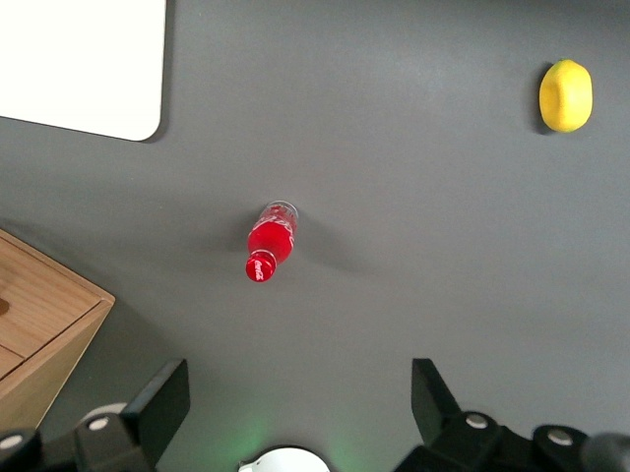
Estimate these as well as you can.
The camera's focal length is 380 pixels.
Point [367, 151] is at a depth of 51.7 centimeters.
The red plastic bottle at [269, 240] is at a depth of 41.1 centimeters.
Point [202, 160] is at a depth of 52.3 centimeters.
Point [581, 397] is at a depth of 64.6 centimeters.
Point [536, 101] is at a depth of 49.5 centimeters.
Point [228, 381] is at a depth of 63.8 centimeters.
